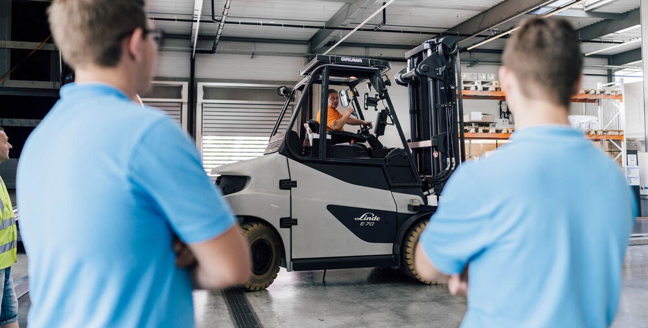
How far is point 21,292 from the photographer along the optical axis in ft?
19.3

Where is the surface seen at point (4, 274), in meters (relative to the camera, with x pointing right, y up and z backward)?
(-2.02, -0.70, -3.36)

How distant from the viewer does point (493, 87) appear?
15.0m

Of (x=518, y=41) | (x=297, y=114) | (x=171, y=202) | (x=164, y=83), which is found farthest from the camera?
(x=164, y=83)

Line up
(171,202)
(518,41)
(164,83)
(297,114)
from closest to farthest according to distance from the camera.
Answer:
(171,202), (518,41), (297,114), (164,83)

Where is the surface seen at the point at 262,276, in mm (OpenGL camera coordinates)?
(-724, -1330, -6293)

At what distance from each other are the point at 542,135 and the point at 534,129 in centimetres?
2

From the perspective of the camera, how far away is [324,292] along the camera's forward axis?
634 centimetres

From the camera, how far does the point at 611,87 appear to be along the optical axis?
1989cm

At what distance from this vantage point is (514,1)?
1380cm

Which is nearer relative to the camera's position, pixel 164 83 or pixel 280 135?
pixel 280 135

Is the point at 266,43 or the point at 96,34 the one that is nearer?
the point at 96,34

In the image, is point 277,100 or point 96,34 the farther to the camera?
point 277,100

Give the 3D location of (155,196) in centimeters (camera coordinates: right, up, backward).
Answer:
(-33, -6, -103)

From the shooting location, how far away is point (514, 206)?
3.78 feet

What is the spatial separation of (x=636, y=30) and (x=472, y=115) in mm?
7505

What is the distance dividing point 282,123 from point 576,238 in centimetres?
1627

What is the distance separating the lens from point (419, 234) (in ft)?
21.6

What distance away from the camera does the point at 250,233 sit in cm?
612

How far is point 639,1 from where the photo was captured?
572 inches

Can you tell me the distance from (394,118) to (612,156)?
12.8 metres

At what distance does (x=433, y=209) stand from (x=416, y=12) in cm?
987

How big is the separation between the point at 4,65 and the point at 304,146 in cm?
399
